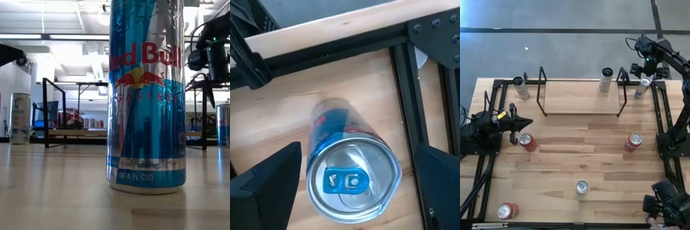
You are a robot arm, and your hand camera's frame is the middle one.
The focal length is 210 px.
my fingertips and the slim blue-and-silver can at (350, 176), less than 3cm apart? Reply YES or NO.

YES

